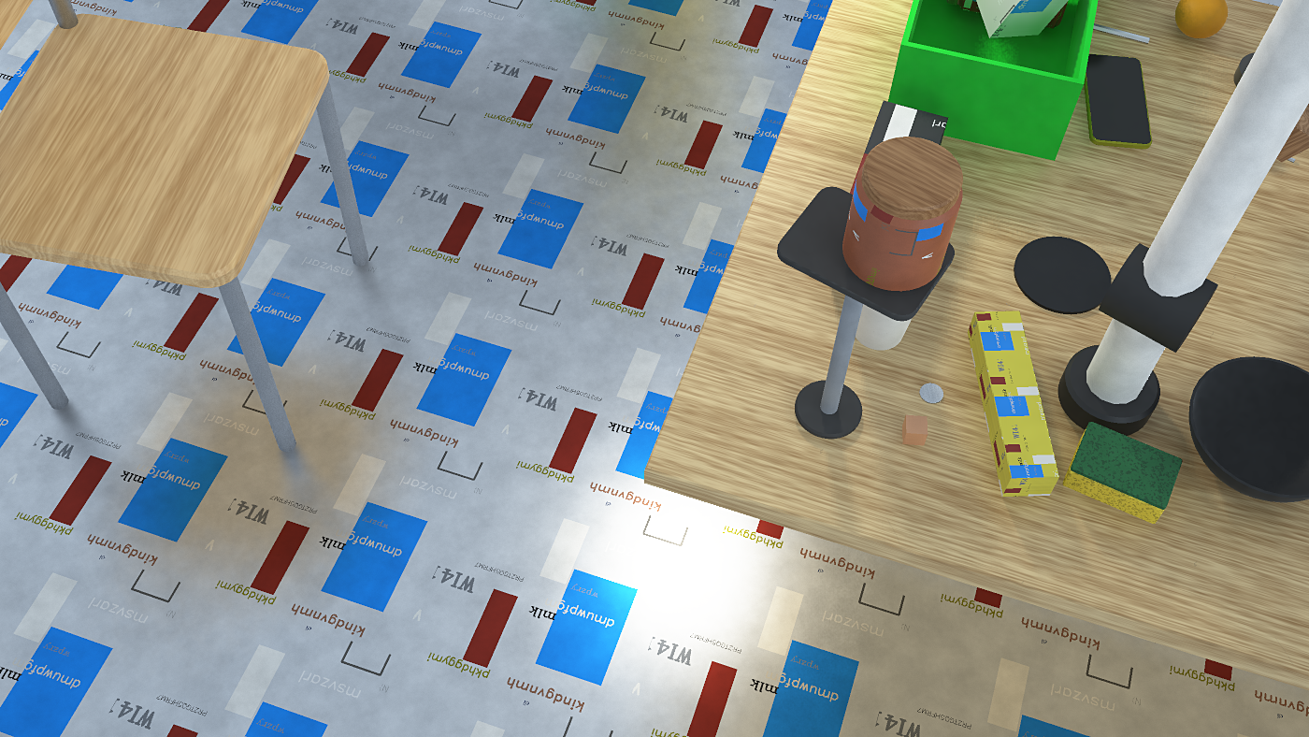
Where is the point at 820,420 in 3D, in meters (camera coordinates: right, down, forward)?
(0.165, 0.051, 1.398)

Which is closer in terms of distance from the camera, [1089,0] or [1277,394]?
[1277,394]

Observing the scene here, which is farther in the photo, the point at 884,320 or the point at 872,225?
the point at 884,320

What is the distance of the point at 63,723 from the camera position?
77.14 inches

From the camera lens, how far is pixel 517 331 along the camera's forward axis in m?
2.36

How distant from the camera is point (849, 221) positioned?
1.16 metres

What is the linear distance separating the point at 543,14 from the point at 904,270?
5.939ft

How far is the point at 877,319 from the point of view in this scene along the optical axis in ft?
4.62

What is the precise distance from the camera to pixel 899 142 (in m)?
1.13

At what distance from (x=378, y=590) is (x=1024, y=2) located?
1217mm

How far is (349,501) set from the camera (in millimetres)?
2167

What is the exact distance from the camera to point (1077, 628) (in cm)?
207.9

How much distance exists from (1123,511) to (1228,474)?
3.97 inches

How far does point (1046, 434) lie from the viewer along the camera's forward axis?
136.0 cm

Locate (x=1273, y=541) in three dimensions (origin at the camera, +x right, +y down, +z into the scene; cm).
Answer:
(59.0, 16.5, 134.4)

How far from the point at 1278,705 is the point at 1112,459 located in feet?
2.96

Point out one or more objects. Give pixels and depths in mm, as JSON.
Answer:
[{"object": "jar", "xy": [902, 213], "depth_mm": 1095}]

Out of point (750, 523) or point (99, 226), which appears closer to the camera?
point (99, 226)
